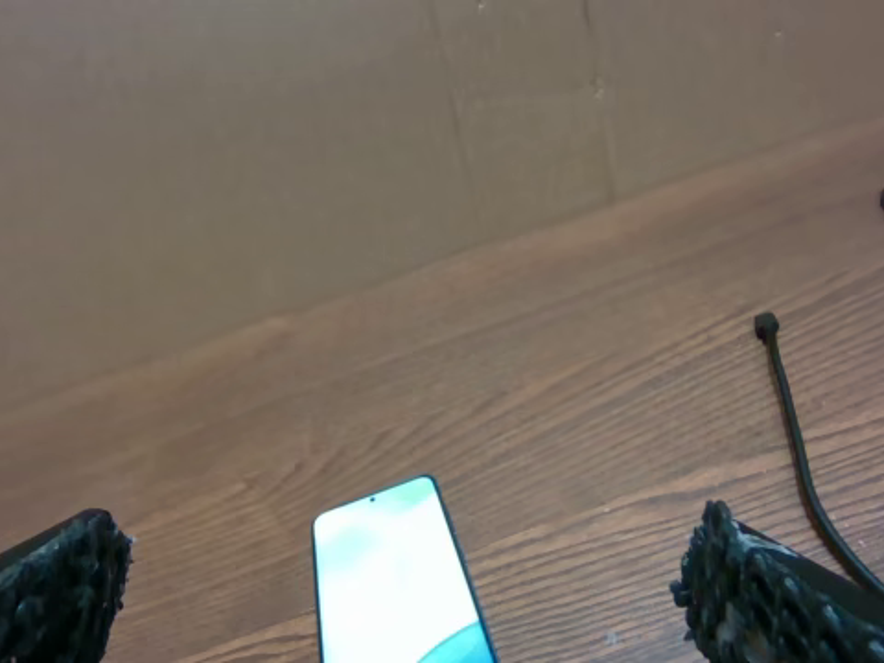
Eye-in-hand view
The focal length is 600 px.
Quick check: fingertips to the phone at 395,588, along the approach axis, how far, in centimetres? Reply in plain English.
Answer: Along the tool axis, the phone at 395,588 sits beyond the tool tip by 13.4 centimetres.
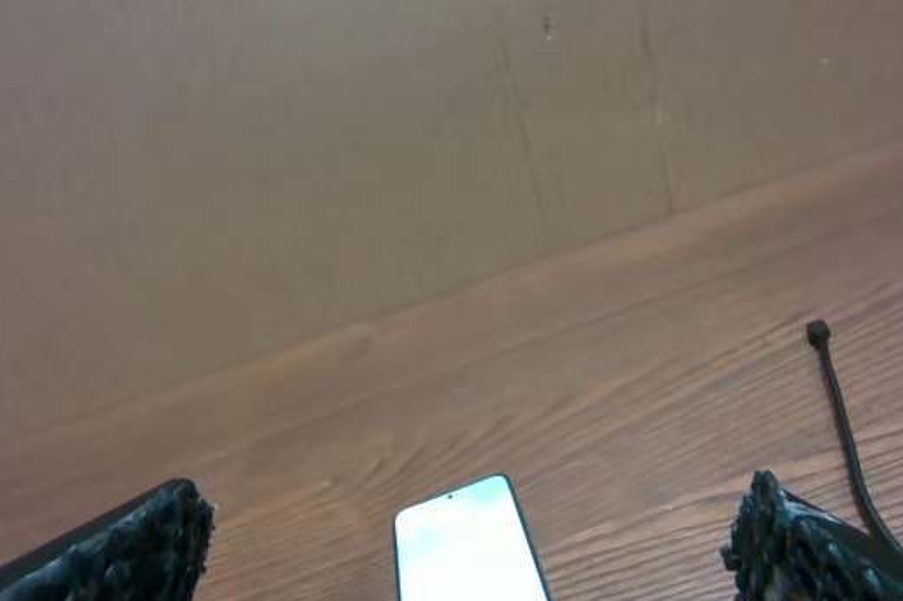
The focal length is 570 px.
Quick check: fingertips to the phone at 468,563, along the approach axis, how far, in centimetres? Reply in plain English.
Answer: Along the tool axis, the phone at 468,563 sits beyond the tool tip by 13.9 centimetres.
